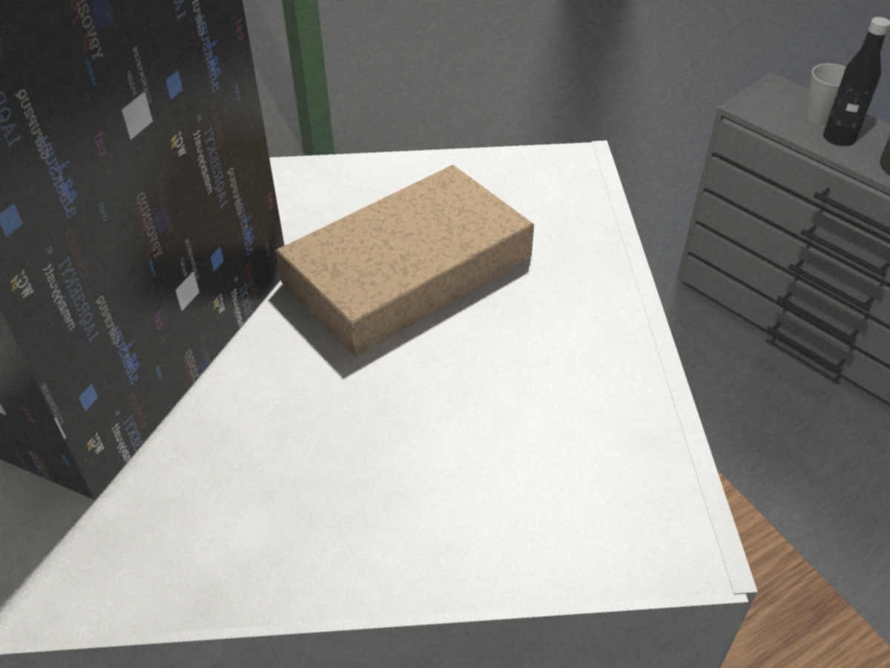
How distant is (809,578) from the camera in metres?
0.744

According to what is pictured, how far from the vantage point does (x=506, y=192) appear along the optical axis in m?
0.515

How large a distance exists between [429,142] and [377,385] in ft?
7.073

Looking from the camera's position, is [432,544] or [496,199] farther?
[496,199]

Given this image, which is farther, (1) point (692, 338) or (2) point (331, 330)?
(1) point (692, 338)

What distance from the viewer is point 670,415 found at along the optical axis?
0.405m

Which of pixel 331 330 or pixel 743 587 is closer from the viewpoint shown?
pixel 743 587

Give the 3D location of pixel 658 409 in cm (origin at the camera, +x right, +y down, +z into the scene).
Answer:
(9.4, 3.3, 40.8)

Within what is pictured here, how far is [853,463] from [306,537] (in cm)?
163.8

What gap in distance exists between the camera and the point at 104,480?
377mm

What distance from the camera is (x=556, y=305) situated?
1.486 ft

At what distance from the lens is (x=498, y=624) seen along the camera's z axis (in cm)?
34.3

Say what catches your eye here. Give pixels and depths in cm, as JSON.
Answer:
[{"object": "box", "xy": [404, 257], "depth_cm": 44.3}]

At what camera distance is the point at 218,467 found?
38.7cm

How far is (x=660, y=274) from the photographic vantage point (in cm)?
213.5

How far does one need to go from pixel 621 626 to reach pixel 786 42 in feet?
9.457

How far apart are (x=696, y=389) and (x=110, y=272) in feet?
5.527

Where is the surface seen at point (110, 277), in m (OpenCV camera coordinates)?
(-0.124, -0.021, 0.343)
